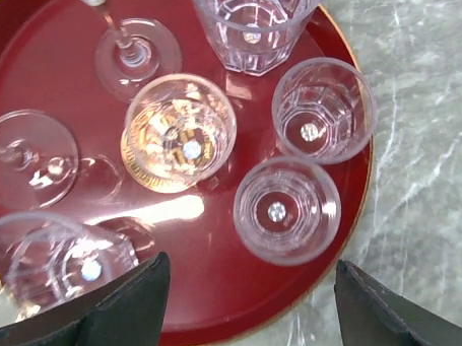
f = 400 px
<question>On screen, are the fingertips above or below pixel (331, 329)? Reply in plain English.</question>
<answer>In the photo, the fingertips are above pixel (331, 329).</answer>
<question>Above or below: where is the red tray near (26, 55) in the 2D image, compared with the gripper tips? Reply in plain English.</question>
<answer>The red tray near (26, 55) appears above the gripper tips in the 2D image.</answer>
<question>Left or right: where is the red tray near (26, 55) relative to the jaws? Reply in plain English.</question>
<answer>Left!</answer>
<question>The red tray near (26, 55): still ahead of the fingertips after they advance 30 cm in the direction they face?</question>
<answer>no</answer>
